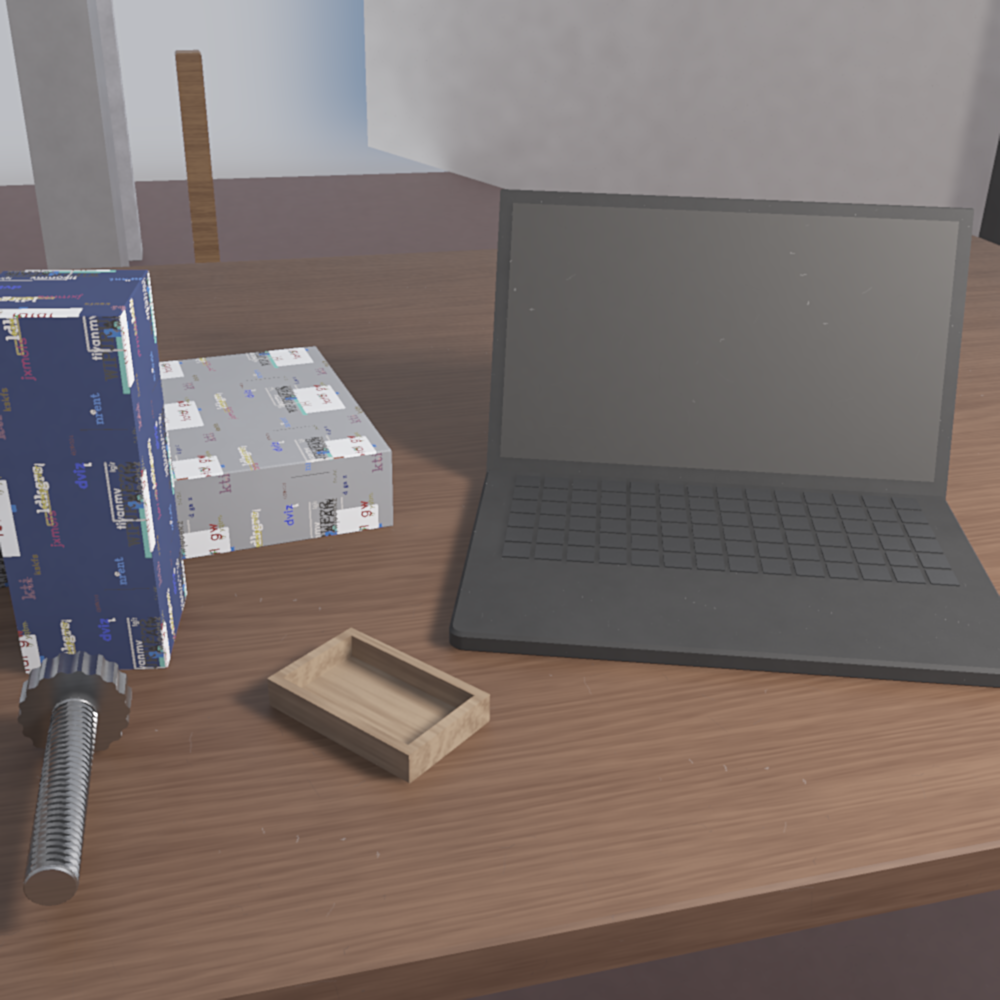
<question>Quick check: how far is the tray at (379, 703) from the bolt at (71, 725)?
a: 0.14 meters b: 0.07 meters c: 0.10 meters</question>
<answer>a</answer>
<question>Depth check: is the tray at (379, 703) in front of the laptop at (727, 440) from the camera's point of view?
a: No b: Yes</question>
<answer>b</answer>
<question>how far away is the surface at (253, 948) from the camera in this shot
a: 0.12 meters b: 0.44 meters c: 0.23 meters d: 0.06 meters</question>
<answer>b</answer>
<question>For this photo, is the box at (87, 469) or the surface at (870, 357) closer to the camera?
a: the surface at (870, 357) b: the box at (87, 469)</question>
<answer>b</answer>
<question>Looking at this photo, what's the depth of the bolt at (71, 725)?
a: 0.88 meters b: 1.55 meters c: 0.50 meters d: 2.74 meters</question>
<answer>c</answer>
